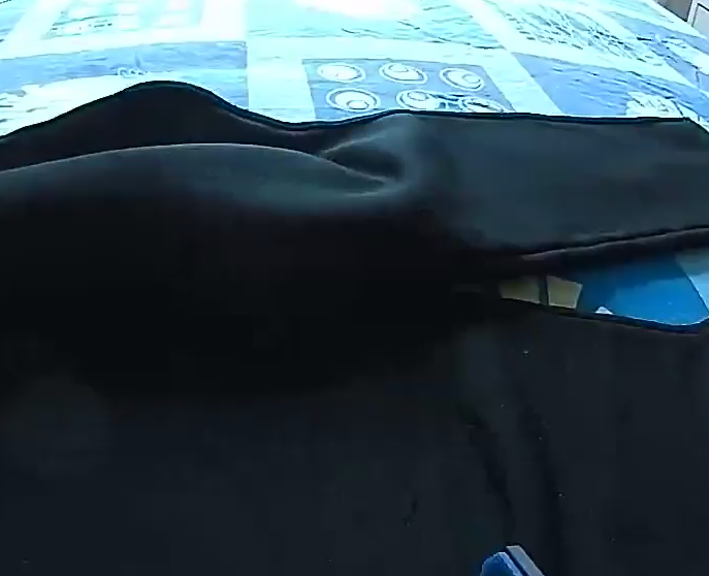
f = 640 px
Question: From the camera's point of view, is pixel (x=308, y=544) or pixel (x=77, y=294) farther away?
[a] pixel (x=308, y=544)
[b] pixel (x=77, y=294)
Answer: [b]

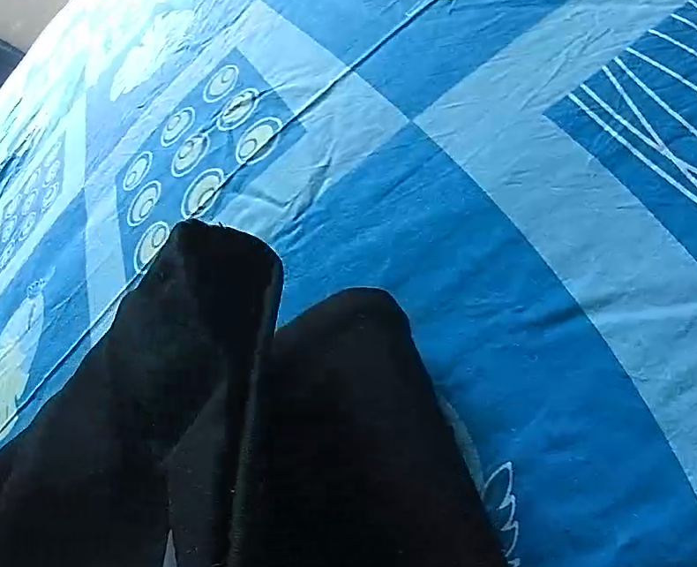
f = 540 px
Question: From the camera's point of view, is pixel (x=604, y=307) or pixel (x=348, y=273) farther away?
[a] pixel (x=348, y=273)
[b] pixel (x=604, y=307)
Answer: [a]

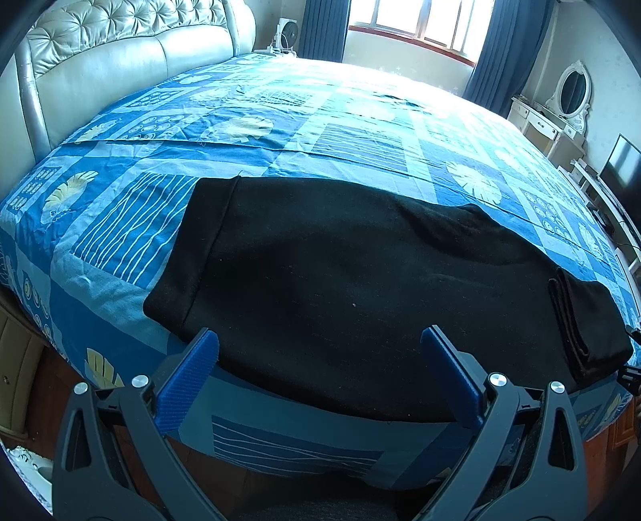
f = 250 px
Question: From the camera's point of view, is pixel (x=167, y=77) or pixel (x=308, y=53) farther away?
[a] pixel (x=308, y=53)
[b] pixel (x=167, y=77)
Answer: [a]

